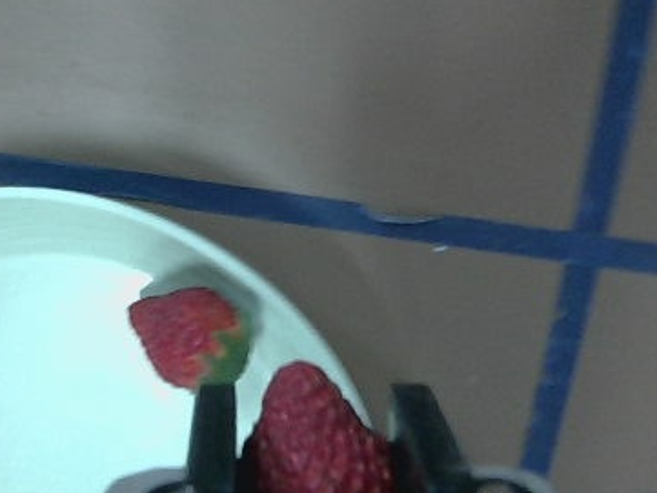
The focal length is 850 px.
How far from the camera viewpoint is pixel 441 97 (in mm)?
238

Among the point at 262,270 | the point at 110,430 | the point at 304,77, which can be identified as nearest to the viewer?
the point at 304,77

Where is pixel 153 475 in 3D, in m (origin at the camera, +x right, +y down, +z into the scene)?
(-0.024, 0.032, 0.117)

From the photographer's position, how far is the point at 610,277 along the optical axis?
0.834 ft

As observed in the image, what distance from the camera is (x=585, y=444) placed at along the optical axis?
0.904 feet

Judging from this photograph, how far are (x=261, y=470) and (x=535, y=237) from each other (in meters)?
0.13

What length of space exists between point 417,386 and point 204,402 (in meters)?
0.04

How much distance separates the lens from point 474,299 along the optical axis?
0.852ft

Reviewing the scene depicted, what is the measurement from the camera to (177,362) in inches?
9.53

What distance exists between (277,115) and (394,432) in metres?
0.12

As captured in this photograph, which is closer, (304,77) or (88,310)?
(304,77)

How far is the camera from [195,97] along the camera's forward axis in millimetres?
242

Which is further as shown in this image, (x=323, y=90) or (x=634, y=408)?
(x=634, y=408)

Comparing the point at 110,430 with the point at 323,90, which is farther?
the point at 110,430

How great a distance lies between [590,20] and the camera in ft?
0.75

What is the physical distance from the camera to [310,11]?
0.761ft

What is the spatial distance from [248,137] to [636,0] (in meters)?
0.11

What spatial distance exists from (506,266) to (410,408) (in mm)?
119

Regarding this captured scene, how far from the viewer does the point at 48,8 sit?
0.24 metres

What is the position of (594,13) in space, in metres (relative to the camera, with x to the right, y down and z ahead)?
(0.069, -0.061, 0.227)

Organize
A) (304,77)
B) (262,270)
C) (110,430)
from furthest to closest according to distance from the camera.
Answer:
(110,430) > (262,270) > (304,77)

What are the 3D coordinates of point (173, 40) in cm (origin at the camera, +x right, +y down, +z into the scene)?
(-4.4, -5.8, 23.7)

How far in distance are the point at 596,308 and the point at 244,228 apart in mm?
106
